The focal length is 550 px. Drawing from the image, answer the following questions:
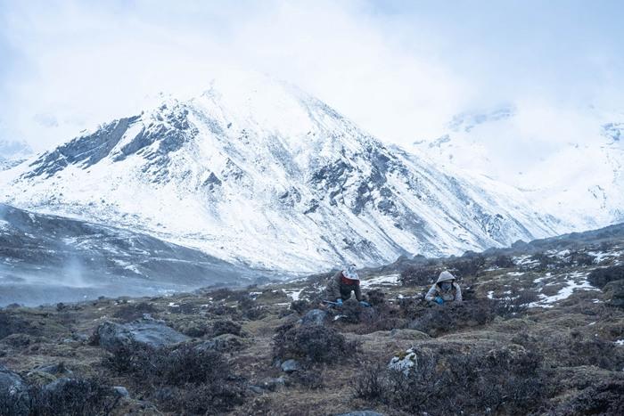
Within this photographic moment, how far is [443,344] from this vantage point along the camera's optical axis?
1100 cm

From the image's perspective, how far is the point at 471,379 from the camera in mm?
8516

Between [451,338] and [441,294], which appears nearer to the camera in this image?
[451,338]

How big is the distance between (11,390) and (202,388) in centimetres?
285

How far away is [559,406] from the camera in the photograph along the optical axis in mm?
6668

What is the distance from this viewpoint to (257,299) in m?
35.1

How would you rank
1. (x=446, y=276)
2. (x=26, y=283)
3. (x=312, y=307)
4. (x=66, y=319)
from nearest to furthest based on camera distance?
(x=446, y=276)
(x=312, y=307)
(x=66, y=319)
(x=26, y=283)

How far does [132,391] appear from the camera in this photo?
9898 millimetres

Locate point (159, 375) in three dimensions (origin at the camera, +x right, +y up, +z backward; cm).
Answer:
(-285, -312, -1016)

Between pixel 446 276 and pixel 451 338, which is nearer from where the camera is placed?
pixel 451 338

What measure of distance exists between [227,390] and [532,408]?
185 inches

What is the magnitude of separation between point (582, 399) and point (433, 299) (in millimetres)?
9879

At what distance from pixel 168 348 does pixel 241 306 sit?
17.6 metres

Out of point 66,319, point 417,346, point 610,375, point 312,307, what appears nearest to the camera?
point 610,375

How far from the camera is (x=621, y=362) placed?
9312 mm

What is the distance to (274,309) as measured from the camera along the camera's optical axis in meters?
27.4

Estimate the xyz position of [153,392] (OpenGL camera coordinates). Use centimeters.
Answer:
(-274, -320, -946)

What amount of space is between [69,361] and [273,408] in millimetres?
6681

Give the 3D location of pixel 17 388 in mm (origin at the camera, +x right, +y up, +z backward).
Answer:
(-4347, -2670, -8047)

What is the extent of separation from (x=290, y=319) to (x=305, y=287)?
24351 mm

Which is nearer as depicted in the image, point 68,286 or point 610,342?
point 610,342

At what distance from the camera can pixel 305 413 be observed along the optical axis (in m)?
8.20

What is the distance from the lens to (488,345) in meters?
10.9
